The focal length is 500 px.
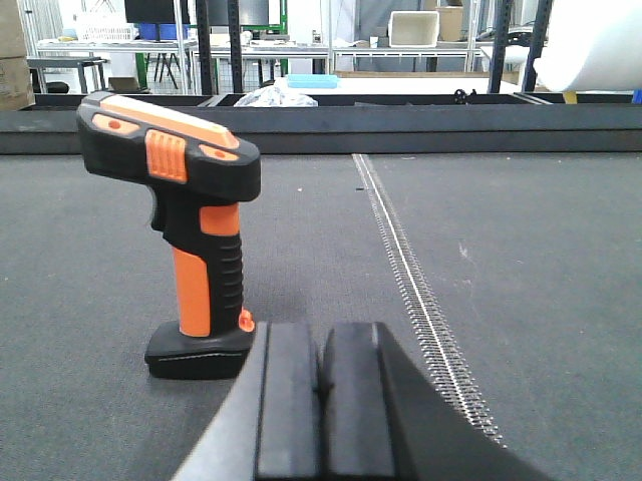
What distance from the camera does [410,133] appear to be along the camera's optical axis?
91.3 centimetres

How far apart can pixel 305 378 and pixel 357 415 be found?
13 mm

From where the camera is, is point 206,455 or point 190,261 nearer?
point 206,455

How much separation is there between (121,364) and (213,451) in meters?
0.32

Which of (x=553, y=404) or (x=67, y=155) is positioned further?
(x=67, y=155)

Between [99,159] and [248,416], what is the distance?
23.3 cm

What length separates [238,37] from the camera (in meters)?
1.90

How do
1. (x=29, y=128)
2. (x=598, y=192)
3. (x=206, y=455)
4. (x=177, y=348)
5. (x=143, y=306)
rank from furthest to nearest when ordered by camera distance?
1. (x=29, y=128)
2. (x=598, y=192)
3. (x=143, y=306)
4. (x=177, y=348)
5. (x=206, y=455)

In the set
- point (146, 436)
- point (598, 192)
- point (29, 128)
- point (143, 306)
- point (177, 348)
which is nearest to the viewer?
point (146, 436)

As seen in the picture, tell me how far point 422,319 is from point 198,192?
22.5 centimetres

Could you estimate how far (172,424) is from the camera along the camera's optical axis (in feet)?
1.02

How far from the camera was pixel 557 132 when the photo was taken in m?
0.92

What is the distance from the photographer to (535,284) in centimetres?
47.3

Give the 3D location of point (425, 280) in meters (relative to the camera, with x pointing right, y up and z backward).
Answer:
(0.105, -0.054, -0.479)

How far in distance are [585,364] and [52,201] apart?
0.65 meters

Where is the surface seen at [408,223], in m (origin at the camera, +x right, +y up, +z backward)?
(0.113, 0.000, -0.612)

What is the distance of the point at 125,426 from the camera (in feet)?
1.01

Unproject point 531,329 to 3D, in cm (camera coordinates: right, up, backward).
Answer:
(17.4, -8.5, -40.5)

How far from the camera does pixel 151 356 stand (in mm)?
344

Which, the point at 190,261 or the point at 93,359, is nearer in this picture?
the point at 190,261

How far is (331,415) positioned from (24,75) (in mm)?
1268

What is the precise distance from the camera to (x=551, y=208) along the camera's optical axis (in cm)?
65.6

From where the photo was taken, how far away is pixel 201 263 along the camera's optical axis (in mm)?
330
